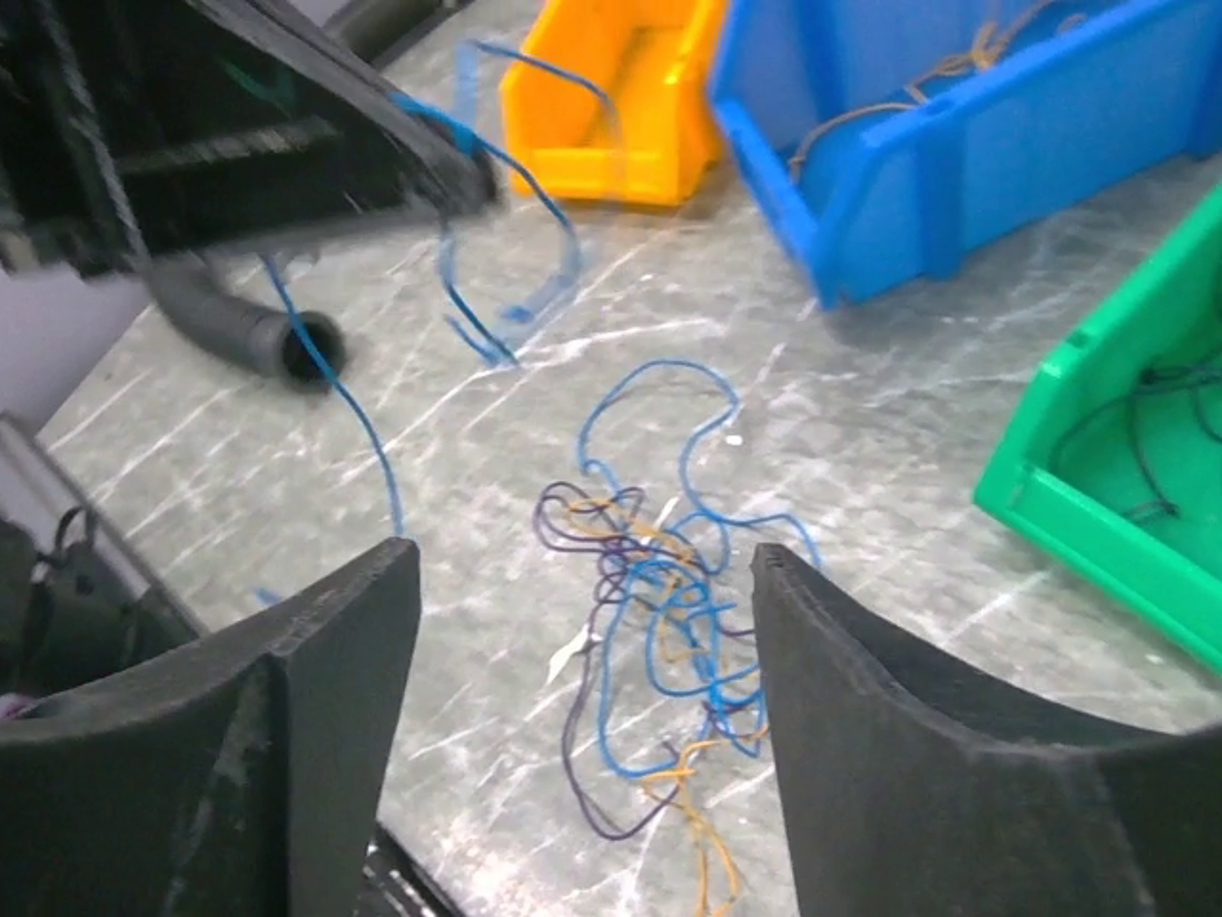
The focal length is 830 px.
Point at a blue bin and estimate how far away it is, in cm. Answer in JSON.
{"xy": [1114, 90], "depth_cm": 35.5}
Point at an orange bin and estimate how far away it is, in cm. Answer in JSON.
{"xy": [636, 46], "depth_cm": 59.1}
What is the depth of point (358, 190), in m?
0.191
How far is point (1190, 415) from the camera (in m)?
0.348
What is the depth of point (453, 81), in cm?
66.4
